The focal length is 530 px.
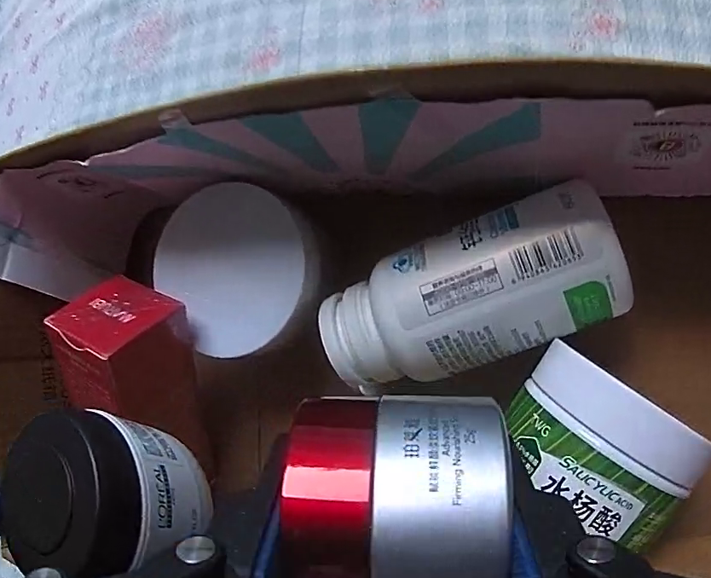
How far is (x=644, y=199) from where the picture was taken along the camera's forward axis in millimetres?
176

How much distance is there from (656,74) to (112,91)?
29.5 centimetres

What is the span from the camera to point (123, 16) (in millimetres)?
287

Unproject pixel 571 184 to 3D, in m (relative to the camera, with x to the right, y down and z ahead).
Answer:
(0.068, -0.034, 0.154)

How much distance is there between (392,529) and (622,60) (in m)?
0.107

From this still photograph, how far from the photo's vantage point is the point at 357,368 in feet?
0.591

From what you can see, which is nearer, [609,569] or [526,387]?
[609,569]

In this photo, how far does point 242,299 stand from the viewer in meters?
0.190

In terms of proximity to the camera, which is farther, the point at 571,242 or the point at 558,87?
the point at 571,242

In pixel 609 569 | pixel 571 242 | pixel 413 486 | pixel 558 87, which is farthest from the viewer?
pixel 571 242

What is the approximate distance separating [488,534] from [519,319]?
84 millimetres

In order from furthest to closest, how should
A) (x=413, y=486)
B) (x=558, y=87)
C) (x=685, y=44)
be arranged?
1. (x=685, y=44)
2. (x=558, y=87)
3. (x=413, y=486)

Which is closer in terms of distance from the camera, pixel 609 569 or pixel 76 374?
pixel 609 569

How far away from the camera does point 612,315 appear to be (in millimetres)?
150

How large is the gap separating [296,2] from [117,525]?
0.798 feet

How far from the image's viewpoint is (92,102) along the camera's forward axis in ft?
0.945

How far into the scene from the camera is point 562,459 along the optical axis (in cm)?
12.8

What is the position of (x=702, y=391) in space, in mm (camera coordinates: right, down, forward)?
(132, 38, 164)

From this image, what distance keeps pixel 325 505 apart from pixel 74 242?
0.626ft

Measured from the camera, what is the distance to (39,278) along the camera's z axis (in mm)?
200

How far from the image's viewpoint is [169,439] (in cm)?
13.7

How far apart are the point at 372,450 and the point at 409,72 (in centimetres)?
8.5

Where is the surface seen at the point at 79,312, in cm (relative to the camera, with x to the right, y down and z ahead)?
(-10.3, 0.7, 17.6)
